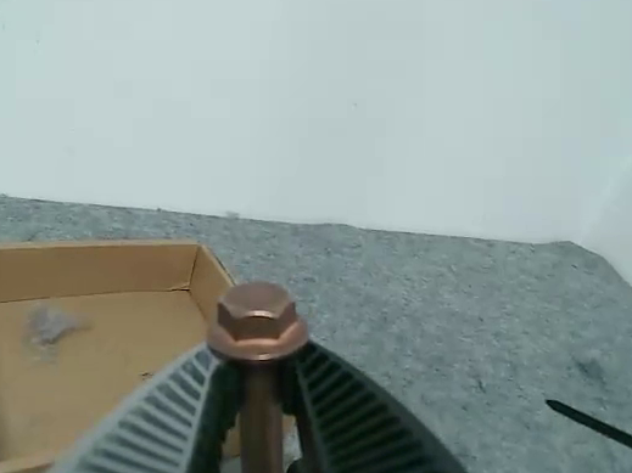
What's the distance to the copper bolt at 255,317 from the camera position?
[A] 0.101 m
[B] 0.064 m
[A]
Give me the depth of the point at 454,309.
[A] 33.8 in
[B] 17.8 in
[B]
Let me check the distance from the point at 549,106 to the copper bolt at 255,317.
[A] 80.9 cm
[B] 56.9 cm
[B]
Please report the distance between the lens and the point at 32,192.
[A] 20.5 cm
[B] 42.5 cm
[B]
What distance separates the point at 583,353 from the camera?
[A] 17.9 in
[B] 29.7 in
[A]
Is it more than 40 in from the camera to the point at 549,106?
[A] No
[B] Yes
[A]
